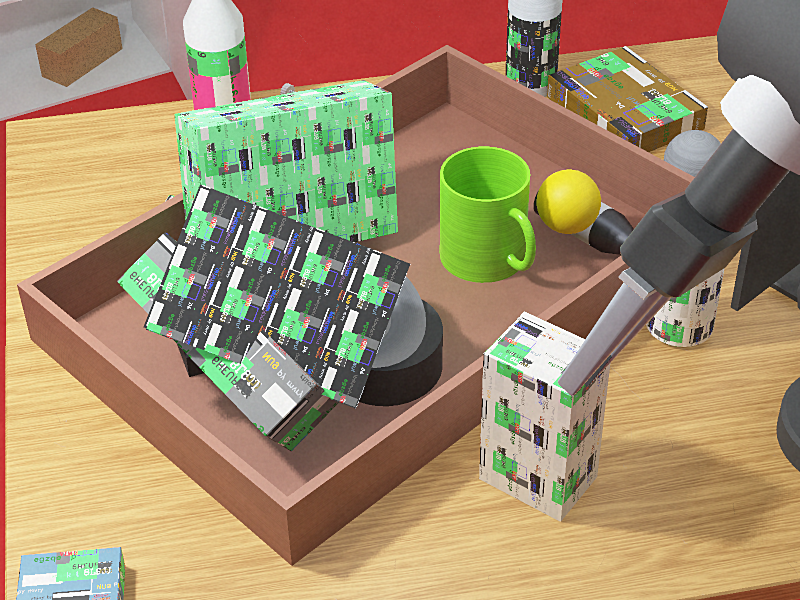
[request] The box at (539, 418) further away than the ball at (568, 201)? (yes/no)
[reply] no
[request] What's the z-distance of the book at (277, 291) from the camera? Answer in a sentence.
[reply] The depth at the book at (277, 291) is 4.4 feet.
[request] How much distance separates the camera from the spot at pixel (47, 318)? Answer in a sentence.
[reply] The camera sees the spot at pixel (47, 318) at a depth of 4.7 feet.
[request] camera to the spot at pixel (187, 327) distance pls
Answer in a sentence.
[reply] The camera sees the spot at pixel (187, 327) at a depth of 4.3 feet.
[request] What's the depth of the spot at pixel (408, 166) in this frame? Answer in a sentence.
[reply] From the viewpoint of this photo, the spot at pixel (408, 166) is 5.5 feet away.
[request] How far into the scene is the spot at pixel (614, 291), counting from the camera? Answer in a sentence.
[reply] Relative to the camera, the spot at pixel (614, 291) sits at a depth of 4.8 feet.
[request] Can you tell how far the spot at pixel (133, 351) is from the camera? Answer in a sentence.
[reply] The spot at pixel (133, 351) sits 4.8 feet from the camera.
[request] How far is the spot at pixel (310, 263) from me, looking through this camera? Answer in a sentence.
[reply] From where the picture was taken, the spot at pixel (310, 263) is about 4.4 feet away.
